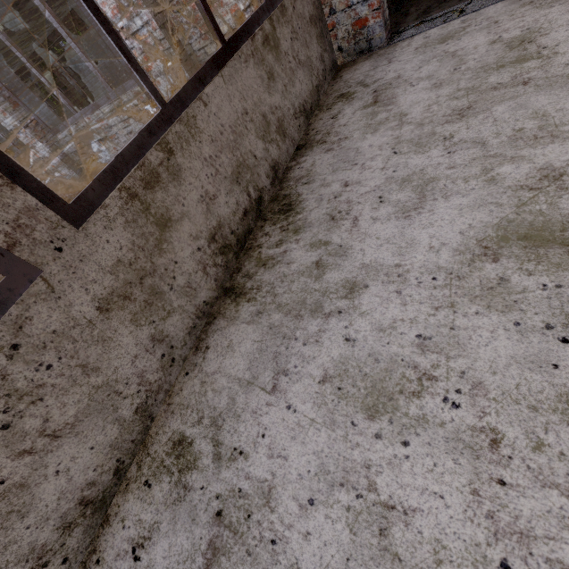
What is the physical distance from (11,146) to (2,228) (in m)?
37.3

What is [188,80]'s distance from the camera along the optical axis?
5.15ft

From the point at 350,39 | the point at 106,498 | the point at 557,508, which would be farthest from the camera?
the point at 350,39

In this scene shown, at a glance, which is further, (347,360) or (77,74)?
(77,74)

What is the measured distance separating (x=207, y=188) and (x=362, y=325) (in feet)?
3.84

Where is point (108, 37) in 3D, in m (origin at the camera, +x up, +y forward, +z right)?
(1.06, 1.23, -0.76)

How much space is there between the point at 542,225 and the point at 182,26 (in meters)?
4.21

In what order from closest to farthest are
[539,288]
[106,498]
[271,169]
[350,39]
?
[539,288] → [106,498] → [271,169] → [350,39]

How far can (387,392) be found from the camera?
106 centimetres

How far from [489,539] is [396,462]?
0.88 ft

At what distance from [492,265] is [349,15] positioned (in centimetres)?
301

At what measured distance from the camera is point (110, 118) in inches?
196

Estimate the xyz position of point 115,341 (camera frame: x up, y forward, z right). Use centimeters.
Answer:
(-26, 129, -76)

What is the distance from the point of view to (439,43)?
7.96 feet

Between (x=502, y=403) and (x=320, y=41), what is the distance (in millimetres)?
3332

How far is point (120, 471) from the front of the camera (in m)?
1.33

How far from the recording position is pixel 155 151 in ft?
4.61

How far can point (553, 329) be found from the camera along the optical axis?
95 centimetres

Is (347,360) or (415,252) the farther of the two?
(415,252)

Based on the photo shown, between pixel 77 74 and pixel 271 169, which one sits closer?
pixel 271 169

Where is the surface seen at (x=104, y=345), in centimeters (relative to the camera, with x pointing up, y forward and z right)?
(-26, 125, -78)

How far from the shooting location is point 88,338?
1195 millimetres

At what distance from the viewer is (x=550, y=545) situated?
704mm
